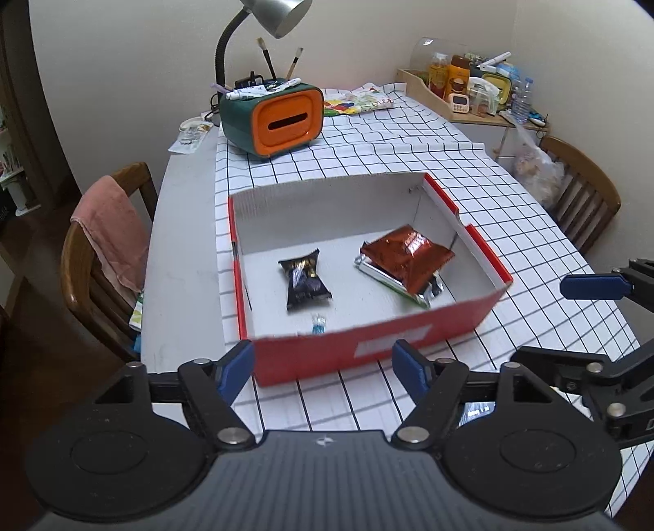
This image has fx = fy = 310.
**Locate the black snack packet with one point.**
(305, 280)

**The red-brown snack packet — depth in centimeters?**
Along the camera's viewing axis, the red-brown snack packet is 35.3 cm out.

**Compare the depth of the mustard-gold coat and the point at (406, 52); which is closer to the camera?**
I don't see the mustard-gold coat anywhere in the frame.

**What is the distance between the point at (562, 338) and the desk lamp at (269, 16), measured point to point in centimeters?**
Measured in 3D, the distance from the point at (562, 338) to the desk lamp at (269, 16) is 85.3 cm.

